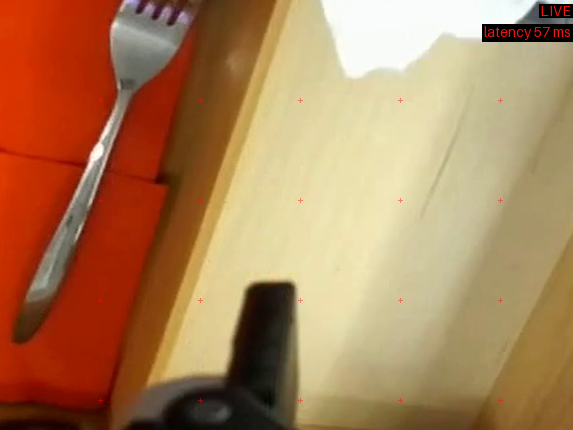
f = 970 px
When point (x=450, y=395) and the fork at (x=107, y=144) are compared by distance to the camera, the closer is the fork at (x=107, y=144).
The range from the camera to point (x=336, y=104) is 0.423 m.
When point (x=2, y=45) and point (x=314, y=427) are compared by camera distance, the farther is point (x=314, y=427).
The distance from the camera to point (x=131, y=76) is 0.383 m.
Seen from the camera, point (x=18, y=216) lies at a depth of 0.406 m.
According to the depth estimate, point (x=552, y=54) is 0.433 m from the camera.
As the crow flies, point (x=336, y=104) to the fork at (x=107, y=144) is 0.099 m.
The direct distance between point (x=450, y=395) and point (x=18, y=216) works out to 0.252 m.
